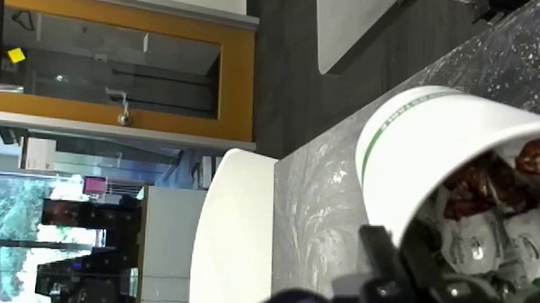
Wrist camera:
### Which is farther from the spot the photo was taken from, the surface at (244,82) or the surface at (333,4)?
The surface at (244,82).

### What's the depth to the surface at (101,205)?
3.85 meters.

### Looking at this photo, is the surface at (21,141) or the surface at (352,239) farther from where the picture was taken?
The surface at (21,141).

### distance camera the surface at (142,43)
3.78 meters.

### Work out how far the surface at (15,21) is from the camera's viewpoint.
3.59 meters.

